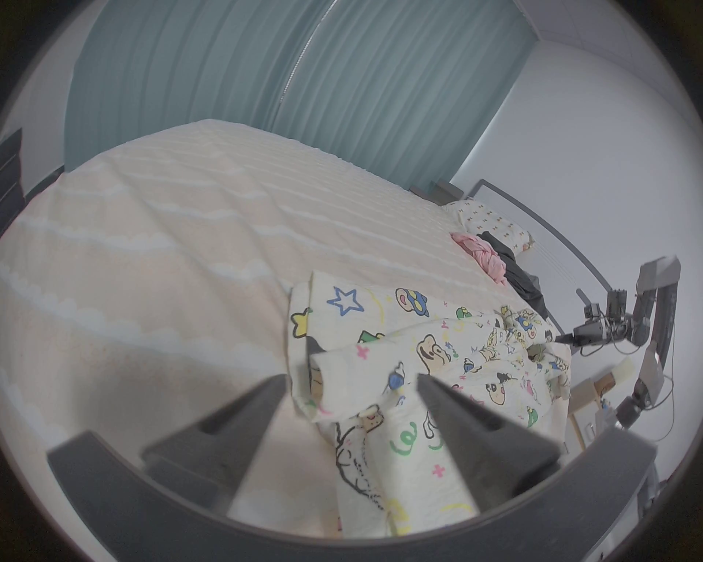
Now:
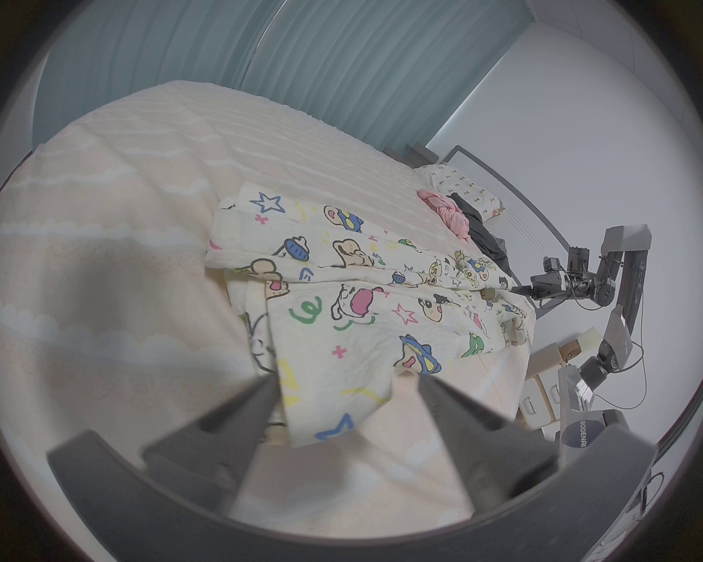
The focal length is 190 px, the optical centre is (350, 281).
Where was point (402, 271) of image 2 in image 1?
[470, 356]
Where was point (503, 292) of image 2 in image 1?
[548, 345]
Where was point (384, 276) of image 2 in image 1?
[458, 370]
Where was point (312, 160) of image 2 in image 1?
[358, 217]
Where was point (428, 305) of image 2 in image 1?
[494, 389]
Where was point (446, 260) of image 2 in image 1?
[497, 323]
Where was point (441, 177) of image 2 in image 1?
[468, 214]
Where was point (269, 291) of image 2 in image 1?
[366, 421]
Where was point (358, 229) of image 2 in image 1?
[426, 311]
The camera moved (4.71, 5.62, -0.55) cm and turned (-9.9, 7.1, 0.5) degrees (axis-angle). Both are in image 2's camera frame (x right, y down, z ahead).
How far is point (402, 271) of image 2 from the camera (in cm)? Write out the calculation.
Same point in image 1: (470, 356)
Lens distortion: too large to triangulate
Depth by eye ~ 19.9 cm
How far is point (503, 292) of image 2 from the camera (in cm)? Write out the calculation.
Same point in image 1: (548, 345)
Lens distortion: too large to triangulate
Depth by eye ~ 35.8 cm
